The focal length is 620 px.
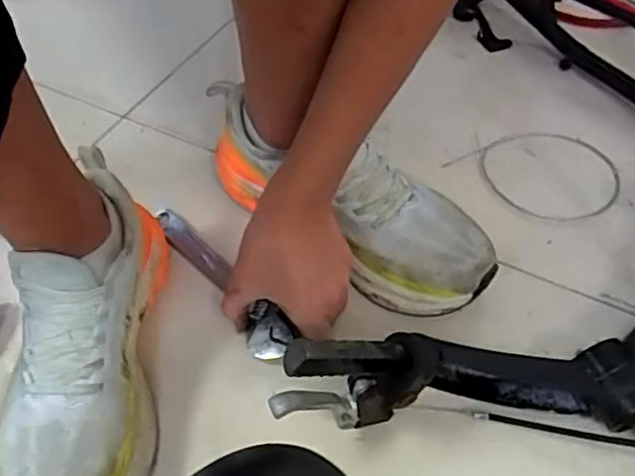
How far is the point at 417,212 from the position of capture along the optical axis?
1.584ft

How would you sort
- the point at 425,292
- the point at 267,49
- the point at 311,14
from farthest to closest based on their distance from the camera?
the point at 425,292
the point at 267,49
the point at 311,14

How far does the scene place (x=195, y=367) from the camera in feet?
1.605

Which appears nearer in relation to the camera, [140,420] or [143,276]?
[140,420]

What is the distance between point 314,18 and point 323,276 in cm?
17.6

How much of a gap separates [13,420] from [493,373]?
0.320 meters

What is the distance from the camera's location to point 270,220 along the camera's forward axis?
17.02 inches

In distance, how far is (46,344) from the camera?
40.3cm

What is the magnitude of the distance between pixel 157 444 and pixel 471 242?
0.906ft

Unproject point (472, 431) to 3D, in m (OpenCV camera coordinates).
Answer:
(0.109, 0.136, 0.441)

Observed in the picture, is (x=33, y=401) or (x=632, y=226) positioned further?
(x=632, y=226)

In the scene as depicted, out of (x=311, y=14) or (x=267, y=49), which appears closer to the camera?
(x=311, y=14)

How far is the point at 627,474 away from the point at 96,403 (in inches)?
13.98

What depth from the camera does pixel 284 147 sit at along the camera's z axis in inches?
18.49

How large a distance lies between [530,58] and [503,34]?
0.043m

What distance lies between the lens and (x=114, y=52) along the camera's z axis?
94.5cm

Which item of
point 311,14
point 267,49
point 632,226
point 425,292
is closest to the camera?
point 311,14

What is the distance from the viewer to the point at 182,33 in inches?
37.98

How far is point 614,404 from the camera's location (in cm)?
42.1

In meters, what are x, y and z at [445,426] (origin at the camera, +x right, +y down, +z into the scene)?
(0.091, 0.133, 0.444)

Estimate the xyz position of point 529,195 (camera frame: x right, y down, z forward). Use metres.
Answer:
(0.226, -0.046, 0.673)

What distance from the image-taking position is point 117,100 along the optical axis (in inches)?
36.94

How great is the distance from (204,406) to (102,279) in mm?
130
